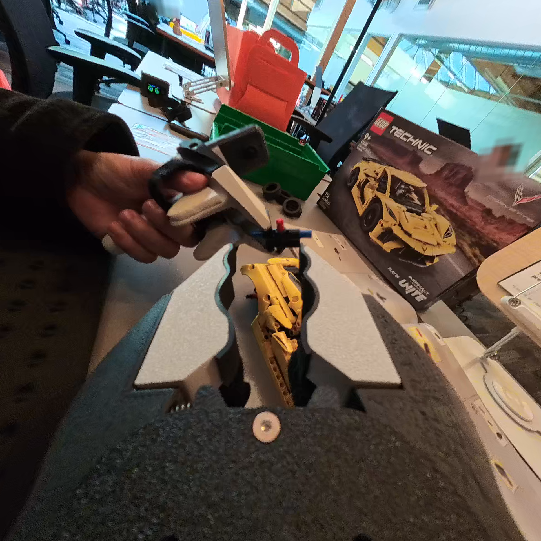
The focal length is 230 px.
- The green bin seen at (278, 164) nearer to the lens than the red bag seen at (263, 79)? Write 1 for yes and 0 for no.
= 1
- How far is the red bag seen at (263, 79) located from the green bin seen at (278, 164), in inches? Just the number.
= 23.1
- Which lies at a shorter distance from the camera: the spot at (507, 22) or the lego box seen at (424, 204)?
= lego box seen at (424, 204)
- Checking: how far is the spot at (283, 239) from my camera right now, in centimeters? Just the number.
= 14.4
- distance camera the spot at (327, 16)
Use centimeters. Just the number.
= 471.0
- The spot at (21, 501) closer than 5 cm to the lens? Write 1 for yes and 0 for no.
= 0
